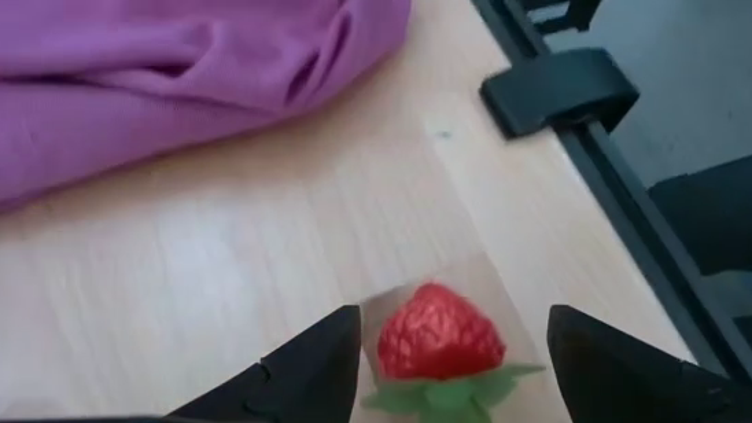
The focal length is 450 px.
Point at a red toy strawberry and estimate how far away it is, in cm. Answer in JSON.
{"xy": [446, 375], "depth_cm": 10.9}
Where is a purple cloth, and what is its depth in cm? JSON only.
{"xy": [120, 80], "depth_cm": 13.5}
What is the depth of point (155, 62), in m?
0.138
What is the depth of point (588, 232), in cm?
15.1
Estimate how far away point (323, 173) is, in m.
0.155
